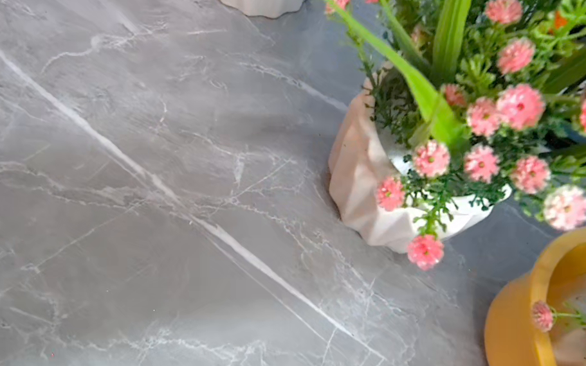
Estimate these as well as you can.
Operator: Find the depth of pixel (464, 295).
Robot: 266 mm from the camera.
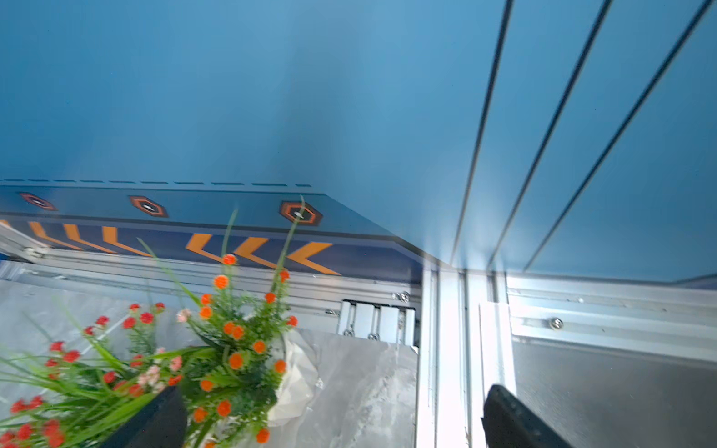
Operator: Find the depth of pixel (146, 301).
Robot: 406 mm from the camera.
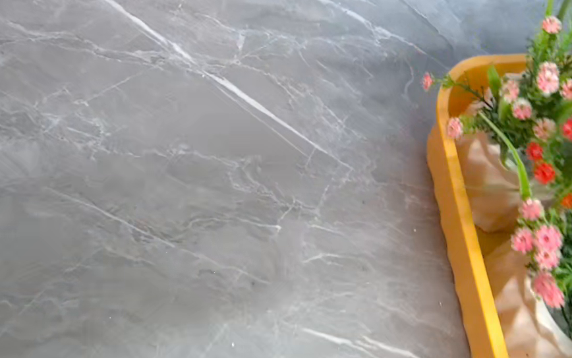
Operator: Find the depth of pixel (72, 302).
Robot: 298 mm from the camera.
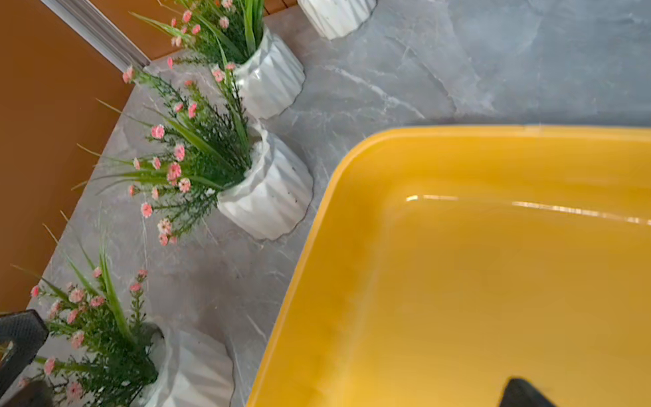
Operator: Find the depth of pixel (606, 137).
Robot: 277 mm from the camera.
